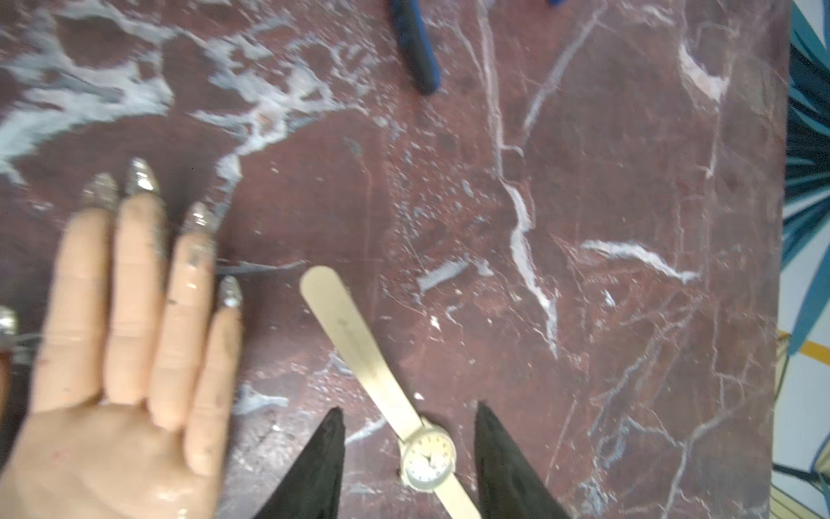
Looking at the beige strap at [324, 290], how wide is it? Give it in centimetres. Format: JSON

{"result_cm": 1.9}

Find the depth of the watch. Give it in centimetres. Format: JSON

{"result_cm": 16.5}

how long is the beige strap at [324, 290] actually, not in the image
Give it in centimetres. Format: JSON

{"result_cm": 10.4}

